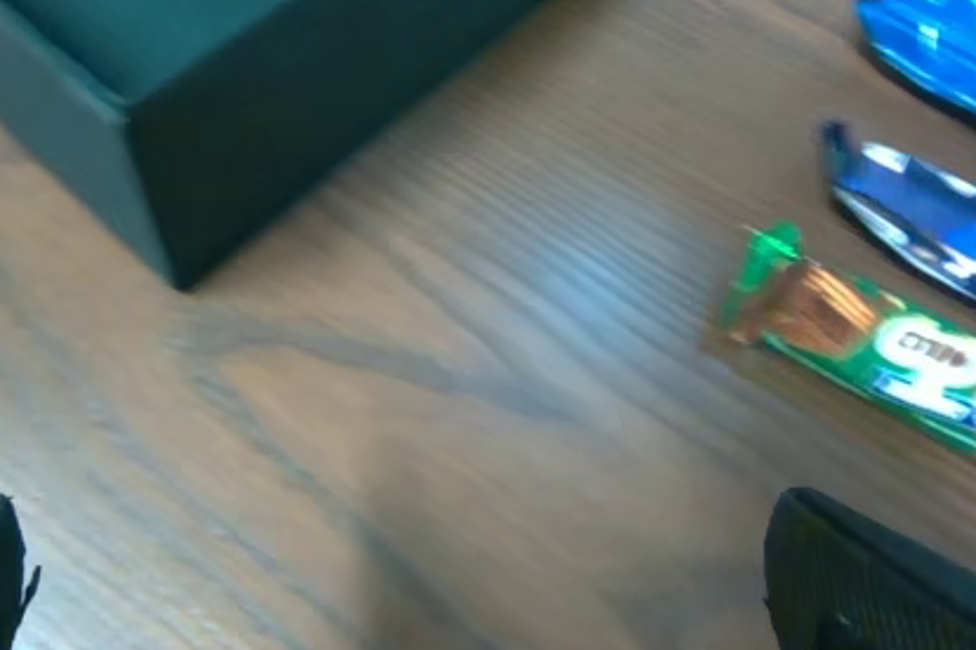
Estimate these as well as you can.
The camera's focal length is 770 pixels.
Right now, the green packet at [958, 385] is 18.8 centimeters from the gripper tips.
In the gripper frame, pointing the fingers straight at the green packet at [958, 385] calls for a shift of 15.3 centimeters to the right and 4.0 centimeters down.
